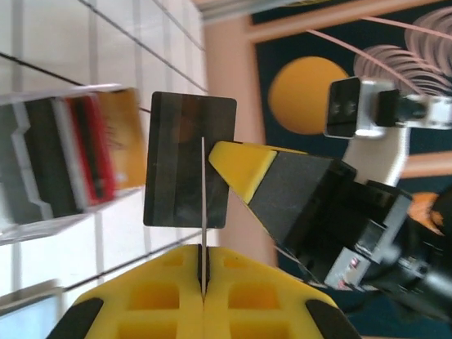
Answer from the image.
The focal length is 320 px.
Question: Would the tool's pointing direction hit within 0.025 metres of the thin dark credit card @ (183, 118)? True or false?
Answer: True

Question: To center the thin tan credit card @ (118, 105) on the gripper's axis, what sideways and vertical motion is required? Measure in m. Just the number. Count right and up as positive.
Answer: [-0.075, -0.024]

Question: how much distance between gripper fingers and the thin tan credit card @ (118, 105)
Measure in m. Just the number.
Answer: 0.217

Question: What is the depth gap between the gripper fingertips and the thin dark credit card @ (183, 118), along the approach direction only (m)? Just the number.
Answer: 0.119

